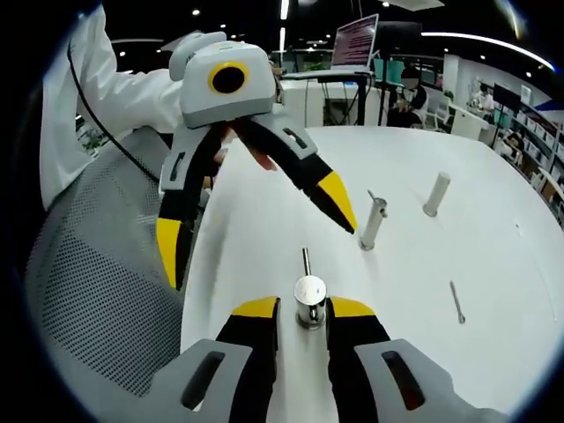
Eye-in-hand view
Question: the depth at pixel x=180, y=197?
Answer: Maybe 11.3 centimeters.

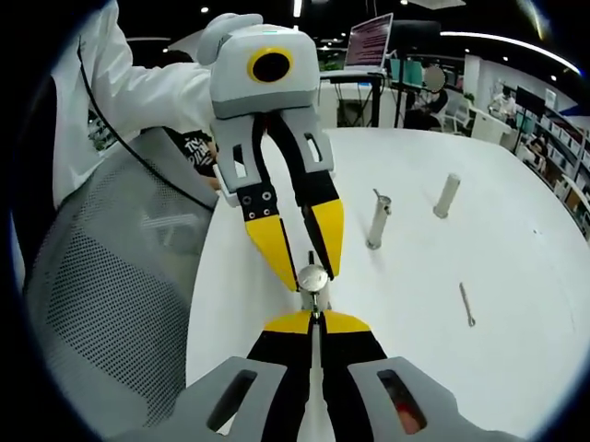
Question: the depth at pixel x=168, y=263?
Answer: Maybe 19.9 centimeters.

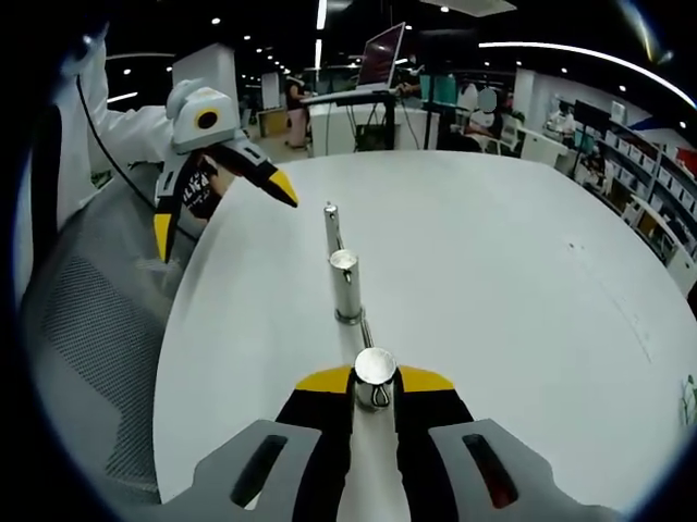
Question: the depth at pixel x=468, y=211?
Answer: Maybe 33.5 centimeters.

